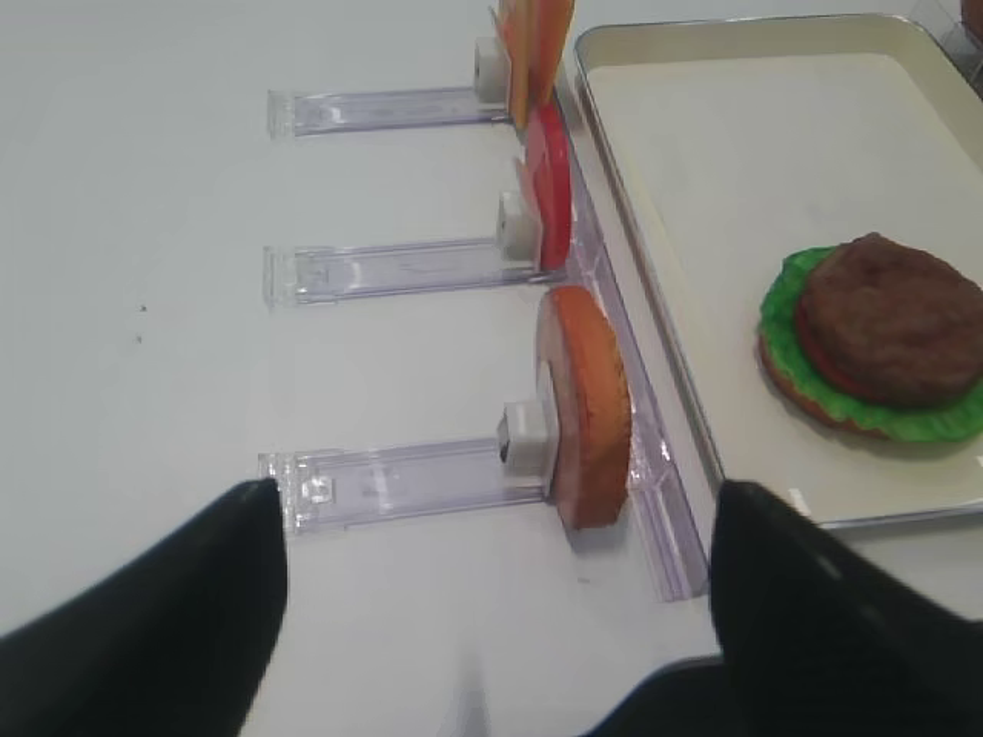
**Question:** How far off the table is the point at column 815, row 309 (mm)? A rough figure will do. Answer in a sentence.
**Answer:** The point at column 815, row 309 is 40 millimetres above the table.

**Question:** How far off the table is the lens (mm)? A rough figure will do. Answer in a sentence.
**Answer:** The camera is 315 millimetres above the table.

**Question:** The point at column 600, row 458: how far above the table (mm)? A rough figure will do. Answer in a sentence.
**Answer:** The point at column 600, row 458 is 79 millimetres above the table.

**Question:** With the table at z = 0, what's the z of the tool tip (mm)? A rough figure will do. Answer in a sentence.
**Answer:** The fingertips are 200 millimetres off the table.

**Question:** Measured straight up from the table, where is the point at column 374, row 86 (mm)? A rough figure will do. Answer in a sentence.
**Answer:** The point at column 374, row 86 is 0 millimetres above the table.

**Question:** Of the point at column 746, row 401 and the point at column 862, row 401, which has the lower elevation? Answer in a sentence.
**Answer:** The one that's lower is the point at column 746, row 401.

